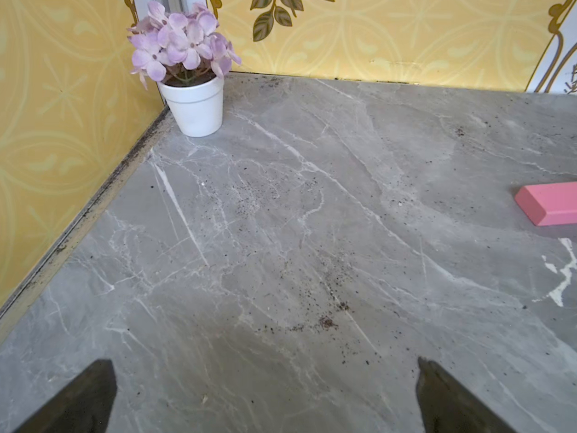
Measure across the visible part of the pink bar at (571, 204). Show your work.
True span ≈ 3.3 cm
Edge pixels: (570, 182), (573, 223)
Span in pixels = sqrt((573 - 570)^2 + (223 - 182)^2) = 41 px
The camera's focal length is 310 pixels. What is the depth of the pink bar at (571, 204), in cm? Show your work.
Distance from the camera = focal length * true span / span in pixels = 310 * 3.3 / 41 = 25.0 cm
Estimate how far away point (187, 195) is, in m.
0.282
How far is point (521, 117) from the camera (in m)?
0.332
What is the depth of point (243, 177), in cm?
29.4
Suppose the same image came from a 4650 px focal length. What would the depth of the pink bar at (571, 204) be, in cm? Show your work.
Distance from the camera = focal length * true span / span in pixels = 4650 * 3.3 / 41 = 374.3 cm
